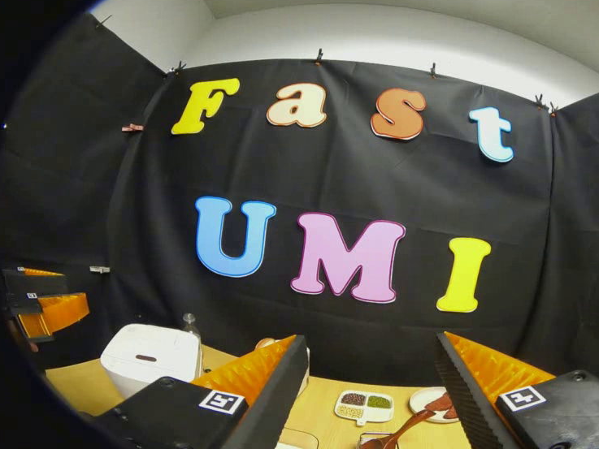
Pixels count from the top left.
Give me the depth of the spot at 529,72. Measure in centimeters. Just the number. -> 84.0
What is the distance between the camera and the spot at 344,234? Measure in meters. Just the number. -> 0.848
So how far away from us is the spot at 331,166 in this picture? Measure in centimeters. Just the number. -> 88.2
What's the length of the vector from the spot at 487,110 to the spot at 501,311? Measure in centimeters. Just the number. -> 93.9
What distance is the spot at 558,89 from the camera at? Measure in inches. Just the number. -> 30.6
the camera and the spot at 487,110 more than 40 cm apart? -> yes
